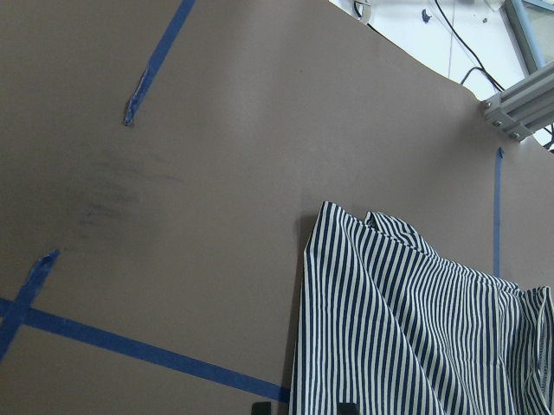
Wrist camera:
How much farther the surface at (x=146, y=66) is than the surface at (x=7, y=401) from the camera: 10.3 centimeters.
Out of the surface at (x=222, y=379) and the surface at (x=518, y=344), closest to the camera is the surface at (x=222, y=379).
distance from the surface at (x=518, y=344) to the surface at (x=146, y=66) is roughly 44.5 centimeters
